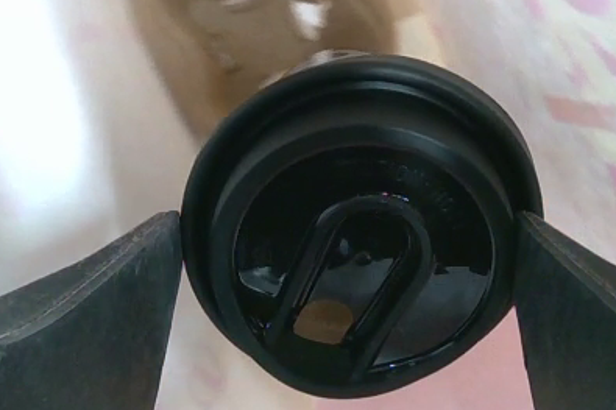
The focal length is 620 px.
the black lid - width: 84 mm
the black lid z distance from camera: 134 mm
